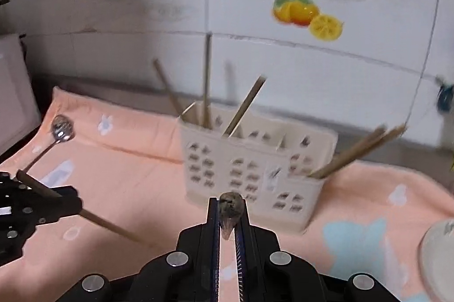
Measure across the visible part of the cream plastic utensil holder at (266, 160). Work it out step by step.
Real span ≈ 18.6 cm
Edge pixels: (181, 148), (323, 185)
Span in pixels = √((323 − 181)² + (185 − 148)²) = 147 px
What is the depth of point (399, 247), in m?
0.325
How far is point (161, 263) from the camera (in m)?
0.072
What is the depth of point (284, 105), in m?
0.414
